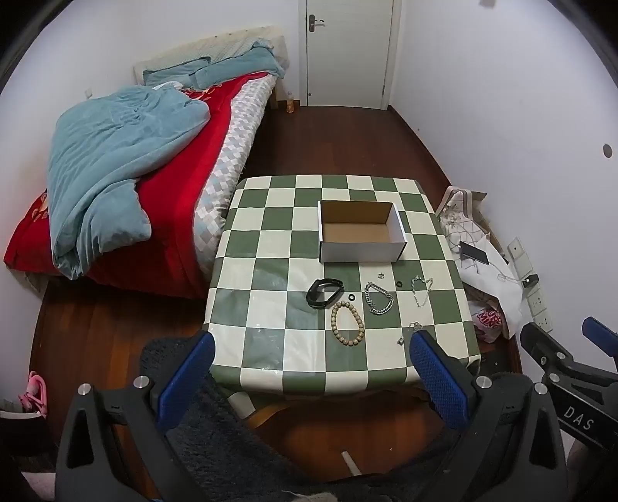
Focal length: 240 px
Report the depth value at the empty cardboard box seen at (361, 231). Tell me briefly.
Close to 0.556 m.
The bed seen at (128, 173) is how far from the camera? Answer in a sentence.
I'd estimate 0.517 m.
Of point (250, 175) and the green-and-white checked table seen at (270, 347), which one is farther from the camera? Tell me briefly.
Farther: point (250, 175)
